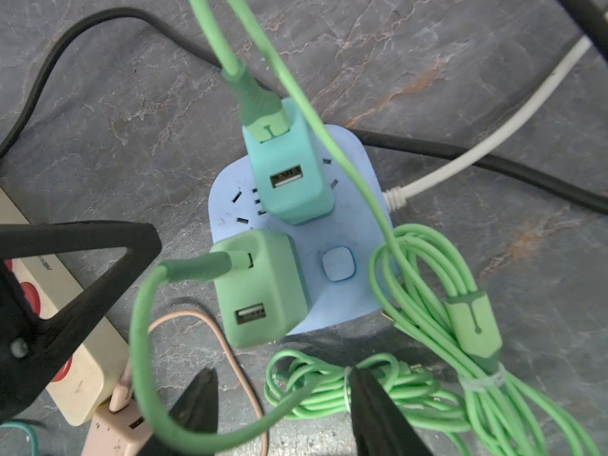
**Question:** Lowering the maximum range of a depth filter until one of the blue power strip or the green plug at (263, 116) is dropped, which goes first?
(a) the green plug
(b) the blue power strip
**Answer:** b

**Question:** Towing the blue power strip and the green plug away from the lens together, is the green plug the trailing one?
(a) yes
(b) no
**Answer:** a

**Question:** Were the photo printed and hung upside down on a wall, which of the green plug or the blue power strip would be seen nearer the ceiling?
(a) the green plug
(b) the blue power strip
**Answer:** b

